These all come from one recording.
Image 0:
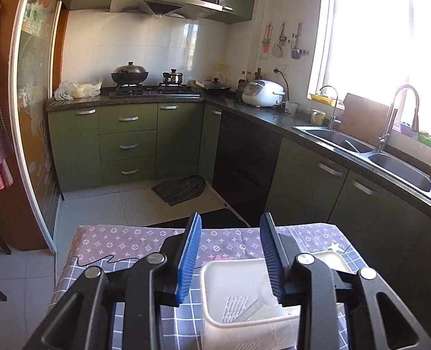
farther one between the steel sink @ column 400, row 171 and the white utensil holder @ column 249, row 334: steel sink
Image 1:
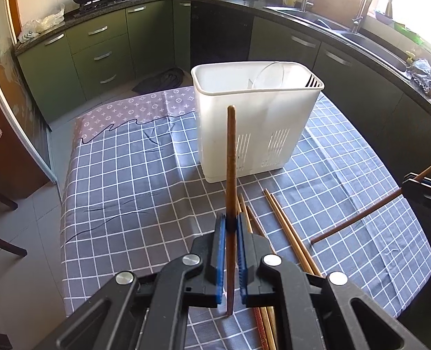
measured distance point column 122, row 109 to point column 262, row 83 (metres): 0.31
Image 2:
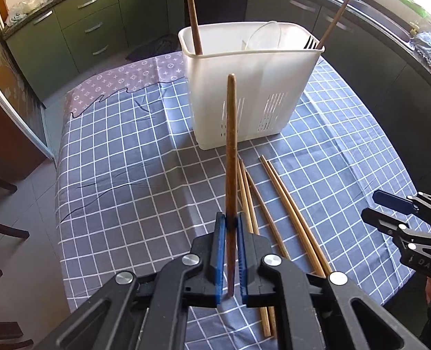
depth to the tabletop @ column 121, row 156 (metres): 0.29
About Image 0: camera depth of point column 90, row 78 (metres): 1.55
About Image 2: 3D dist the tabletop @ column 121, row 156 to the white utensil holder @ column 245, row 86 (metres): 0.20
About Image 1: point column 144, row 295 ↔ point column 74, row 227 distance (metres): 0.27
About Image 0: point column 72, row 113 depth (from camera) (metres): 1.21
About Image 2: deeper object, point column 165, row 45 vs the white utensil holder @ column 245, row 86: point column 165, row 45
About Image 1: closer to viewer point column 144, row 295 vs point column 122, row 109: point column 144, row 295
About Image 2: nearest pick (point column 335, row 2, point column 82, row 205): point column 82, row 205
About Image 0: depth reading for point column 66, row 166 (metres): 1.36
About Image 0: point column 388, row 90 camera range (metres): 0.94
